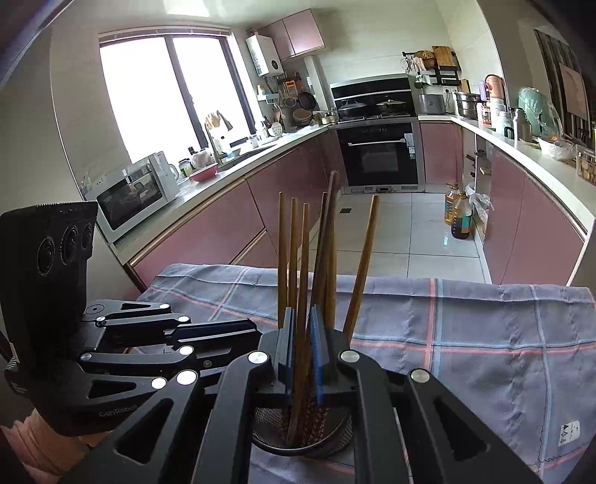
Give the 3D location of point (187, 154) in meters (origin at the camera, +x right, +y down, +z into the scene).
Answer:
(-0.861, -0.800, 1.487)

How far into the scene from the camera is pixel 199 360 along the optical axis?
0.10 m

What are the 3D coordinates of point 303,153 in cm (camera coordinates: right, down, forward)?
(3.8, -83.9, 171.5)

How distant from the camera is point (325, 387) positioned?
6.8 cm

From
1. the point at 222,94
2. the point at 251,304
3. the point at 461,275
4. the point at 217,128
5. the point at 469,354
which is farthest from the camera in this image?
the point at 222,94

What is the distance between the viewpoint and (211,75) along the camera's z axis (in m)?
1.53

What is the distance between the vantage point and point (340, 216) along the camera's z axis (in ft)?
6.87

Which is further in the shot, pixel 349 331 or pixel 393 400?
pixel 349 331

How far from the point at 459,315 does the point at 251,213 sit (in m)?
1.11

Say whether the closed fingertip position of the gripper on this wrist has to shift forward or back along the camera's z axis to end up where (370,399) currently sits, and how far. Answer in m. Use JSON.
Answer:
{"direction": "back", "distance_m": 0.073}

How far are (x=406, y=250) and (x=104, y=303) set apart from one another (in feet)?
5.28

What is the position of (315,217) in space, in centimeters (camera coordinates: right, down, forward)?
(13.7, -33.9, 190.4)

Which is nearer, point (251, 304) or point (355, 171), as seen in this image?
point (251, 304)

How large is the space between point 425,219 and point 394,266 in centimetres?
63.8

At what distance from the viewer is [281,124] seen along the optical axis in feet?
7.01

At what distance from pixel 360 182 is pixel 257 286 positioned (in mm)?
2215

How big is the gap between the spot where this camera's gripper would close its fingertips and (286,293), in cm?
3.0

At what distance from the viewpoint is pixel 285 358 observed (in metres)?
0.08

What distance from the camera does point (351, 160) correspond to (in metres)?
2.17

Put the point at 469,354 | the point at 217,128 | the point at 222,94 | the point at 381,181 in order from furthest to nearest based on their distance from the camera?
the point at 381,181
the point at 222,94
the point at 217,128
the point at 469,354

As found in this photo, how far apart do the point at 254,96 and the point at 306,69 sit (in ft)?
2.81

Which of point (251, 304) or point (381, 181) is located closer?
point (251, 304)

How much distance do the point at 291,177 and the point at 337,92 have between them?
1.52 meters

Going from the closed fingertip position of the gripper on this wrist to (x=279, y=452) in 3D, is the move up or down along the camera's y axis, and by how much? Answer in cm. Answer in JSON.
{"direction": "down", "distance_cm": 8.9}

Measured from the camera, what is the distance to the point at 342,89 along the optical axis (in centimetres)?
205.5

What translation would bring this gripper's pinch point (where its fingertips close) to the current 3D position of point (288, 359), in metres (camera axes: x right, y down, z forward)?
(-0.005, 0.002, -0.049)

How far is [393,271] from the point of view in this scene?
4.439ft
